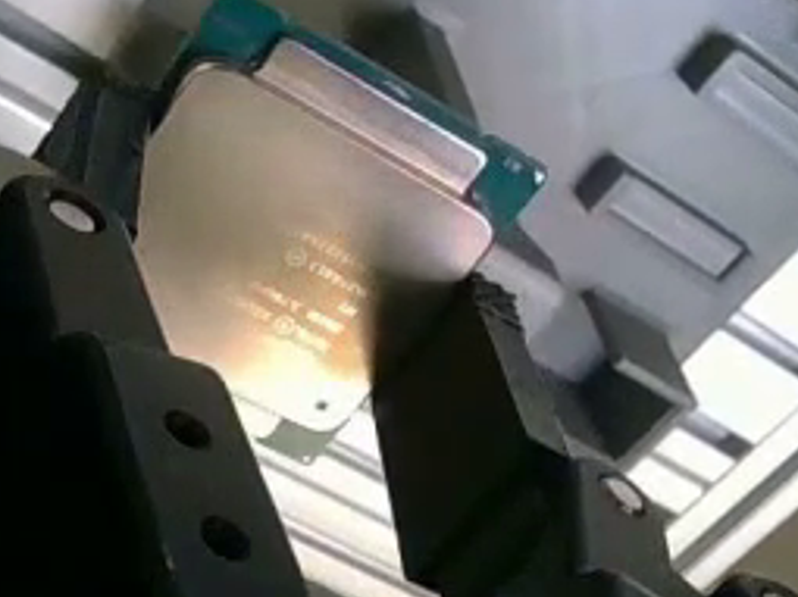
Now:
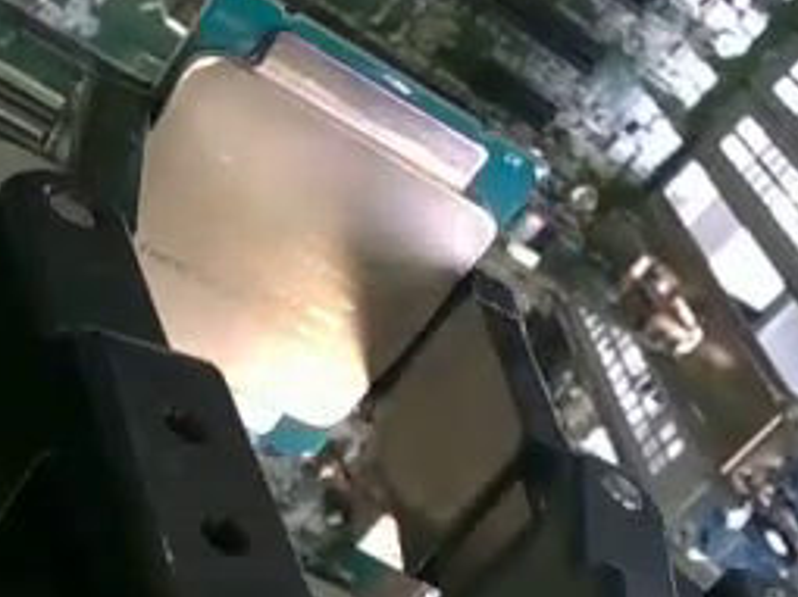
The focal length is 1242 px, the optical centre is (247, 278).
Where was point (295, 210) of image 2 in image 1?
moved
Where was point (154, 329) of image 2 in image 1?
on the gripper
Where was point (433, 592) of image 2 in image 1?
on the gripper
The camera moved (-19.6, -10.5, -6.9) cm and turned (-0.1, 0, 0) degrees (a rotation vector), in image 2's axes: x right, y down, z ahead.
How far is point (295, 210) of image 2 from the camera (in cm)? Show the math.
Match in image 1: it moved, so can't triangulate
Depth by eye ≈ 14.4 cm
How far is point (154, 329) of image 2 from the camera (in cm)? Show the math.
Match in image 1: it moves with the camera, so can't triangulate
Depth by eye ≈ 10.0 cm
